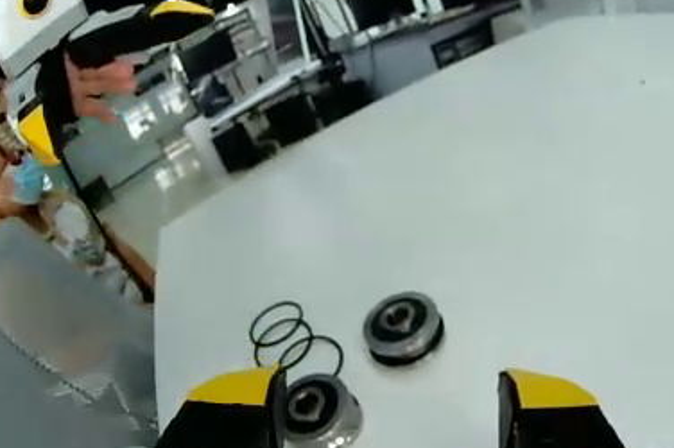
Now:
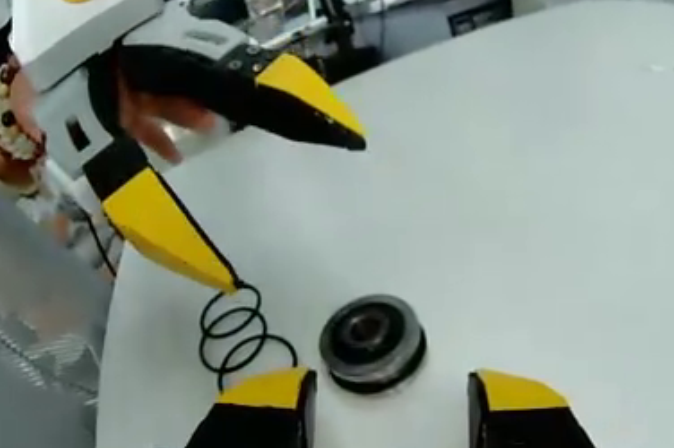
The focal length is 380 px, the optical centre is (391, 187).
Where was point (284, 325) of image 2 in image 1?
[327, 327]
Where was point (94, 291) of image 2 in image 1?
[128, 317]
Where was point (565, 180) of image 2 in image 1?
[545, 190]
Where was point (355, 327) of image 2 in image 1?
[390, 315]
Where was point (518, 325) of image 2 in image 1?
[515, 303]
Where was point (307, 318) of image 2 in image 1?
[345, 319]
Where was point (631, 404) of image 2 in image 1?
[609, 350]
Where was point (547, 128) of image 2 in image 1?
[529, 148]
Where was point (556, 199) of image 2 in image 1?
[539, 207]
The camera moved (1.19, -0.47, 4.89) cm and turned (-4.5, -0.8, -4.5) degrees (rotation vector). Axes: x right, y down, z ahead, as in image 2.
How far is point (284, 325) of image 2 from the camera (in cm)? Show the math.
Same point in image 1: (327, 327)
Lens distortion: too large to triangulate
Depth ~ 18.4 cm
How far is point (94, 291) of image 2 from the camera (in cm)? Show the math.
Same point in image 1: (128, 317)
Lens distortion: too large to triangulate
Depth ~ 26.1 cm
